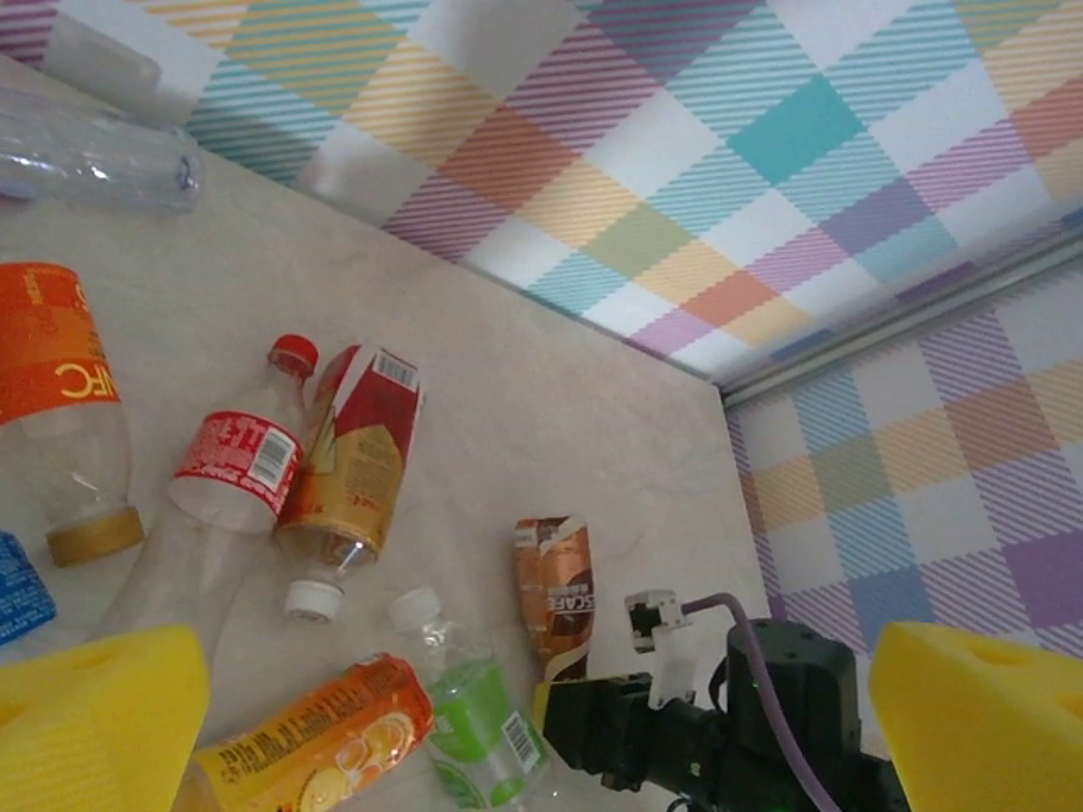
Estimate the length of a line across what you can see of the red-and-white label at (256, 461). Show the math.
Physical span ≈ 5.7 cm
Edges: (196, 438), (294, 476)
Apparent span = √((294 − 196)² + (476 − 438)²) = 105 px
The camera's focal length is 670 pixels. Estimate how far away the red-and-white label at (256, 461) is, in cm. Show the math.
Depth = focal length × physical span ÷ apparent span = 670 × 5.7 ÷ 105 = 36.4 cm
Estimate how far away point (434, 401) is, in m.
0.566
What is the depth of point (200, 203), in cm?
48.0
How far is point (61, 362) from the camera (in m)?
0.323
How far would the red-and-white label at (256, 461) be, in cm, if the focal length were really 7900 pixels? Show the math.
Depth = focal length × physical span ÷ apparent span = 7900 × 5.7 ÷ 105 = 428.9 cm
